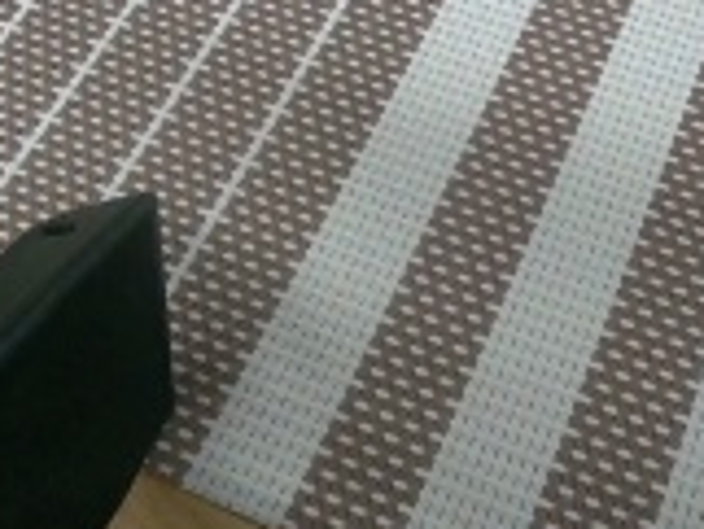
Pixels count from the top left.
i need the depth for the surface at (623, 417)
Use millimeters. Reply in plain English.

The surface at (623, 417) appears at a camera distance of 112 mm.

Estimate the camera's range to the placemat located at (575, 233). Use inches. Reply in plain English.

The distance from the camera to the placemat located at (575, 233) is 4.7 in.

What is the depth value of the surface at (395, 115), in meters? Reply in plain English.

The depth of the surface at (395, 115) is 0.130 m.

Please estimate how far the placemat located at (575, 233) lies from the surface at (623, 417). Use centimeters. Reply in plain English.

The estimated distance from the surface at (623, 417) to the placemat located at (575, 233) is 2.4 cm.

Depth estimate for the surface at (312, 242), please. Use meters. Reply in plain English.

From the viewpoint of this photo, the surface at (312, 242) is 0.124 m away.

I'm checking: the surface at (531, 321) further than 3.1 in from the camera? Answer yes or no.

yes

